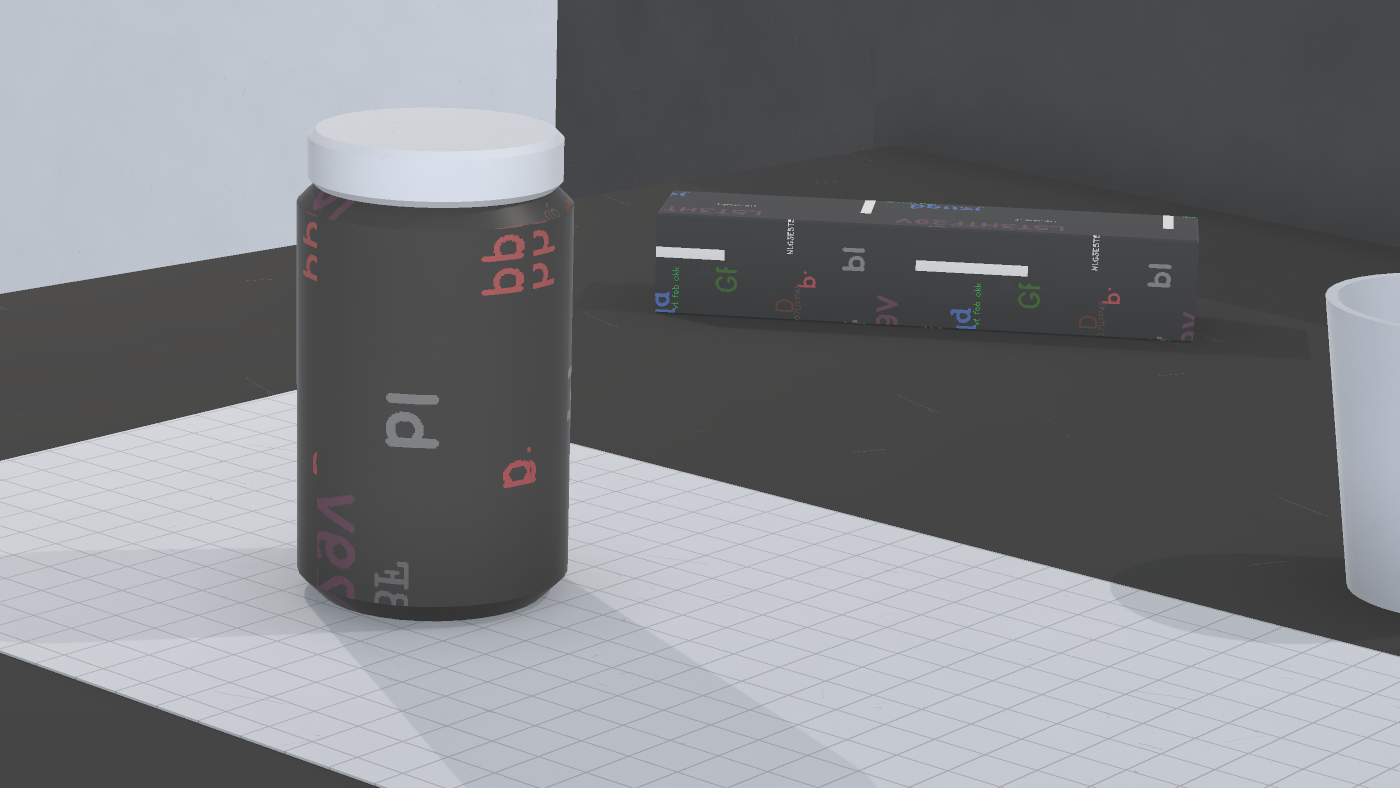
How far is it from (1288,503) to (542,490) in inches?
10.27

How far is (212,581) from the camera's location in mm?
984

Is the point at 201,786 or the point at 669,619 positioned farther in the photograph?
the point at 669,619

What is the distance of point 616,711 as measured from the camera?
35.02 inches

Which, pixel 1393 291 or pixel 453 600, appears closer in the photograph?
pixel 453 600

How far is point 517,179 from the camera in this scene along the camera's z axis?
0.930 metres

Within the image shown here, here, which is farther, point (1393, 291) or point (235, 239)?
point (235, 239)

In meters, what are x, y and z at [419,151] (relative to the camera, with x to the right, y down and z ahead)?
(-0.073, -0.063, 0.921)

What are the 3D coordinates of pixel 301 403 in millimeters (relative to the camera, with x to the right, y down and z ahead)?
(-108, 3, 958)

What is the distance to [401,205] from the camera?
92.5cm

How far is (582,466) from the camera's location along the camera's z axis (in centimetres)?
110.7

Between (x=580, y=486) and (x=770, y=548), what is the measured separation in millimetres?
83

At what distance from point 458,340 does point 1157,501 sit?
0.263 m

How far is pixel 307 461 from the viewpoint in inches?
37.70

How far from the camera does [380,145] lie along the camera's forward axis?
92.7 centimetres

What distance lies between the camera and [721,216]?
1.301 m

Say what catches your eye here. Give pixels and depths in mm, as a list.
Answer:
- jar (434, 362): 931 mm

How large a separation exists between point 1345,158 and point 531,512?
622 millimetres
